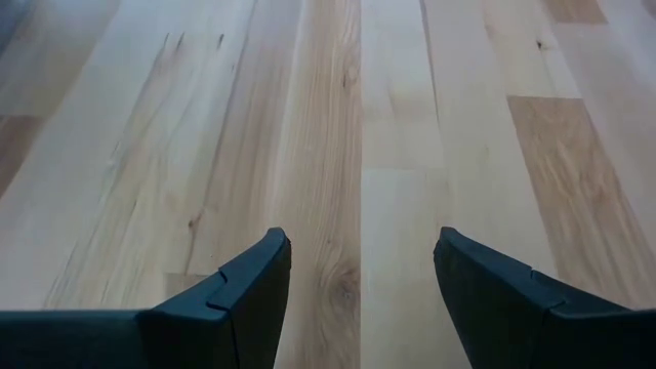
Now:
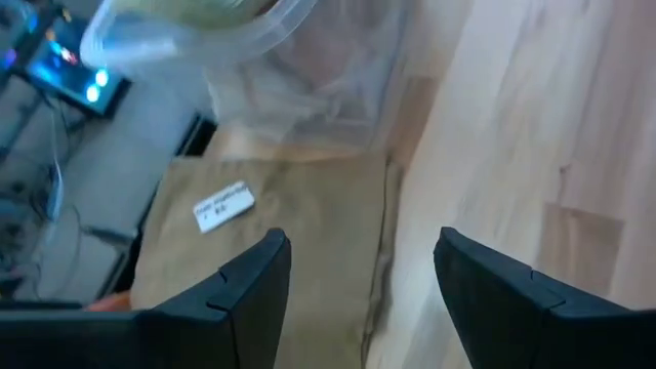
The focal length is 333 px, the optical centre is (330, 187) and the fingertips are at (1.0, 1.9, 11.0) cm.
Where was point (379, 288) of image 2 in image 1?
out of view
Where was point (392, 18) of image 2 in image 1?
out of view
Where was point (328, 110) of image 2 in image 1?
out of view
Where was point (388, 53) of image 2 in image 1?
out of view
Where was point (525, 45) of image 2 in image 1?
[158, 77]
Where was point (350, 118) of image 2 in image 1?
out of view
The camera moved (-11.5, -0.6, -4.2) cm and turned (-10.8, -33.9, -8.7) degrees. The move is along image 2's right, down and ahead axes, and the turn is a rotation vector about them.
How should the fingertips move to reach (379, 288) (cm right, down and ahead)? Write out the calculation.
In image 1: out of view, so can't triangulate
Depth by eye ≈ 22.2 cm
Right of the camera = (x - centre x) * depth / focal length = (379 - 330) * 22.2 / 333 = 3.3 cm
Down from the camera = (y - centre y) * depth / focal length = (288 - 187) * 22.2 / 333 = 6.7 cm
From the fingertips = (right, down, depth) - fingertips = (3.3, 6.7, 22.2) - (1.0, 1.9, 11.0) = (2.3, 4.8, 11.2) cm
Would the fingertips close on that exact spot? no
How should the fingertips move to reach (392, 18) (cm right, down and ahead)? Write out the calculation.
In image 1: out of view, so can't triangulate
Depth by eye ≈ 29.7 cm
Right of the camera = (x - centre x) * depth / focal length = (392 - 330) * 29.7 / 333 = 5.5 cm
Down from the camera = (y - centre y) * depth / focal length = (18 - 187) * 29.7 / 333 = -15.1 cm
From the fingertips = (right, down, depth) - fingertips = (5.5, -15.1, 29.7) - (1.0, 1.9, 11.0) = (4.5, -17.0, 18.7) cm
Would the fingertips close on that exact spot? no
